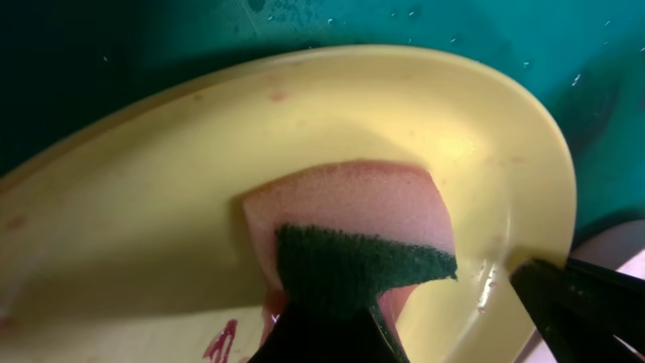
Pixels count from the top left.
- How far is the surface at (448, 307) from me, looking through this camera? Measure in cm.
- Somewhere near 13.5 centimetres.
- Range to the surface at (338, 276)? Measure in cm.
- About 8.1 centimetres from the camera.
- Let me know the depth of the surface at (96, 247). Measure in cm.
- 7.5 centimetres, roughly.
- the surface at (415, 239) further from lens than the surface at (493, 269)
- No
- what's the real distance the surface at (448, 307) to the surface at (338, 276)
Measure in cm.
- About 7.7 centimetres, straight-line.
